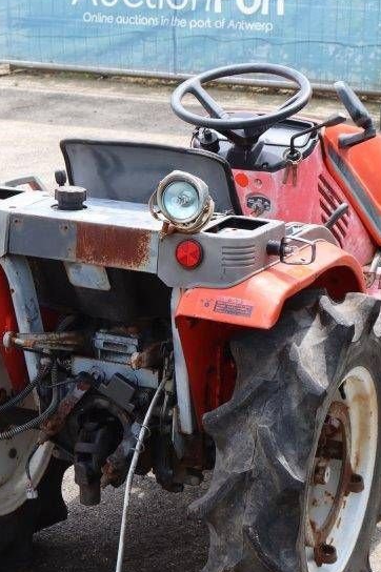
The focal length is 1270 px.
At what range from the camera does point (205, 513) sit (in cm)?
359

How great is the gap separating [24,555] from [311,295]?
1481 mm

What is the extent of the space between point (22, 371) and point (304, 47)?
28.0ft

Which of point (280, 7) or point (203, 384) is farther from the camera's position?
point (280, 7)

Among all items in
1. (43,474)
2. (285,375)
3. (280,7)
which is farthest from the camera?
(280,7)

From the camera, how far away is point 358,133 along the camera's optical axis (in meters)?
5.44

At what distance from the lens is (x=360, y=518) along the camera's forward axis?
424 centimetres

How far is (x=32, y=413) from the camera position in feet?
14.3

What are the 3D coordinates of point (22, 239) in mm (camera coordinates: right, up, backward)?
(-509, 142, -3873)

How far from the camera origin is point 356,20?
39.2ft

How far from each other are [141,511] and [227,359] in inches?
50.5

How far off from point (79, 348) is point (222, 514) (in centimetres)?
81

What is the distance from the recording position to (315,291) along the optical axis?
3.92 m

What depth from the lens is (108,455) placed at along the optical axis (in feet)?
13.2

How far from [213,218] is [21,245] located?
0.59m

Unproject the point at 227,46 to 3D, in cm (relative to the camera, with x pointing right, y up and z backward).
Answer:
(36, 232, -1258)

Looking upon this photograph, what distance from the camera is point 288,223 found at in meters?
4.33

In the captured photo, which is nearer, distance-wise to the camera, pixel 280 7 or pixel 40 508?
pixel 40 508

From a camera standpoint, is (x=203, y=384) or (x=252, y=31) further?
(x=252, y=31)

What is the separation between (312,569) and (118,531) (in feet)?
3.67

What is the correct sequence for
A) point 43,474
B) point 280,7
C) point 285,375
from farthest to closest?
point 280,7 → point 43,474 → point 285,375

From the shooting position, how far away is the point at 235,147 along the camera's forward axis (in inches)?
190

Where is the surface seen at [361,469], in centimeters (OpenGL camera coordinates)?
(58, -62, -430)
